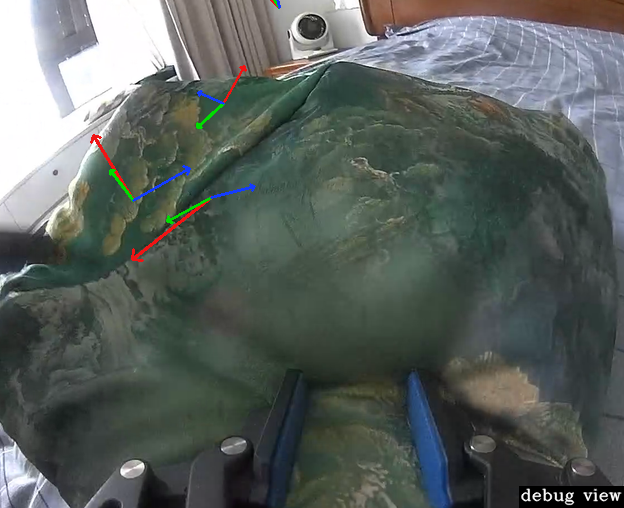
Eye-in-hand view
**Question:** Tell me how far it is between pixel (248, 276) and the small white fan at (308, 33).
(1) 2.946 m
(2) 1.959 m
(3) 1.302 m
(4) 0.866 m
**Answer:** (2) 1.959 m

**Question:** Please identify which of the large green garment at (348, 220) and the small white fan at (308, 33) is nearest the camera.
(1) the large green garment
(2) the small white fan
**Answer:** (1) the large green garment

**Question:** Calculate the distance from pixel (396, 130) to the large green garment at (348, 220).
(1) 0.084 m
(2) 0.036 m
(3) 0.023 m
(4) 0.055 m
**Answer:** (4) 0.055 m

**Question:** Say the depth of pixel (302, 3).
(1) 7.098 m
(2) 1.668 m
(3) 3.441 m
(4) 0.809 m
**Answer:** (2) 1.668 m

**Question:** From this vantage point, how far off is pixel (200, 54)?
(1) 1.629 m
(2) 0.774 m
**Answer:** (1) 1.629 m

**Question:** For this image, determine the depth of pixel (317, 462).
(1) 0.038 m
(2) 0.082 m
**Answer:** (2) 0.082 m

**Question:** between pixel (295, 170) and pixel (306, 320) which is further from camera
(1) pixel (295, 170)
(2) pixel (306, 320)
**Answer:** (1) pixel (295, 170)

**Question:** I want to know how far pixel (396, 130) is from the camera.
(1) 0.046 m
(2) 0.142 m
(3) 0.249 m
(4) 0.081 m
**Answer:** (2) 0.142 m

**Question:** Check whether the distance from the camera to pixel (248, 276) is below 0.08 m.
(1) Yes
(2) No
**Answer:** (2) No

